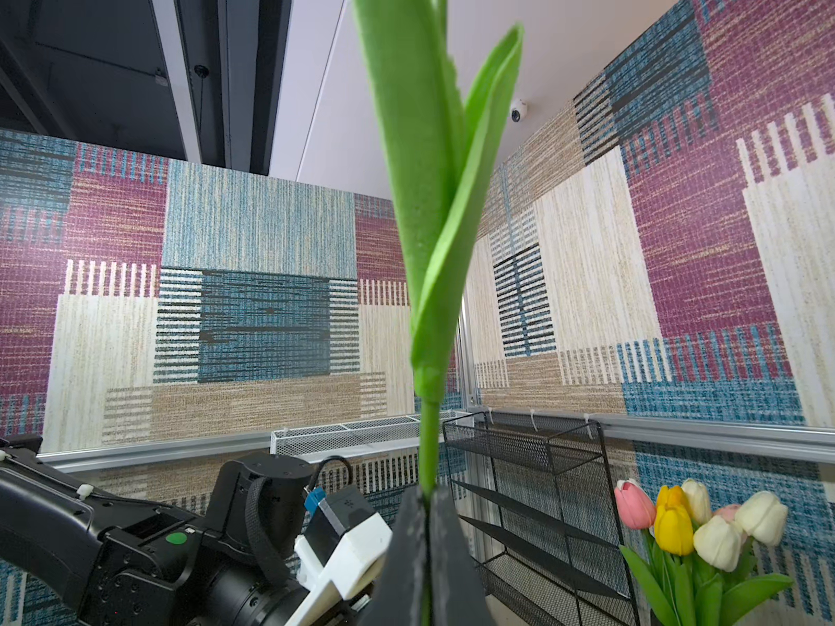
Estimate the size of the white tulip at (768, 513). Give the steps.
True size ≈ 3.9 cm
Opposite edges: (751, 534), (780, 501)
Apparent size = √((780 - 751)² + (534 - 501)²) = 44 px
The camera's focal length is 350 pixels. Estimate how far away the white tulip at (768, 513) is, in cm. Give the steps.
Distance = focal length · true size / apparent size = 350 · 3.9 / 44 = 31.0 cm
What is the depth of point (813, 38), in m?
0.386
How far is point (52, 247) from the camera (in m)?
0.615
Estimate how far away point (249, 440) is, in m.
0.684
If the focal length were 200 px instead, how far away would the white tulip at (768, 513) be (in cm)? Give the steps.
Distance = focal length · true size / apparent size = 200 · 3.9 / 44 = 17.7 cm
